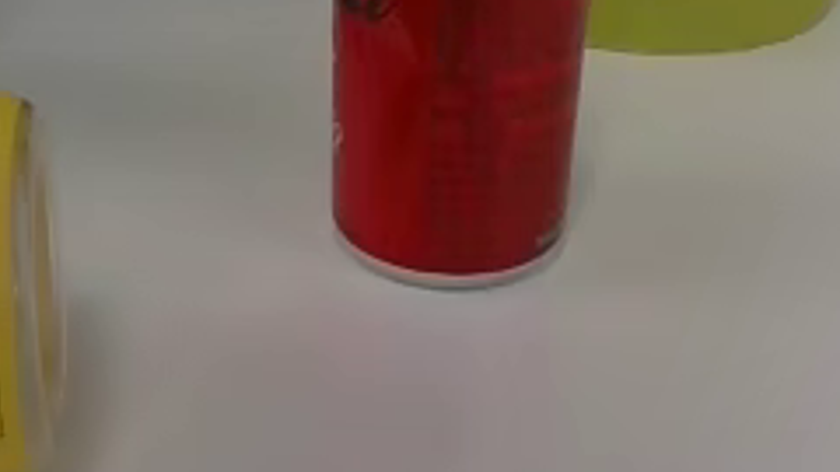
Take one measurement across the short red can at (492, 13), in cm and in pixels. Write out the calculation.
Physical size ≈ 4.9 cm
Edge pixels: (337, 7), (586, 17)
Apparent size = √((586 - 337)² + (17 - 7)²) = 249 px
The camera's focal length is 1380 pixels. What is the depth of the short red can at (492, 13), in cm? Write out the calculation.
Depth = focal length × physical size / apparent size = 1380 × 4.9 / 249 = 27.2 cm
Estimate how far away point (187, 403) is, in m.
0.25
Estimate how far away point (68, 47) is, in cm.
38.2
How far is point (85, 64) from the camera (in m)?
0.37
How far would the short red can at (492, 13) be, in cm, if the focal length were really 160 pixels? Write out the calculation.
Depth = focal length × physical size / apparent size = 160 × 4.9 / 249 = 3.1 cm
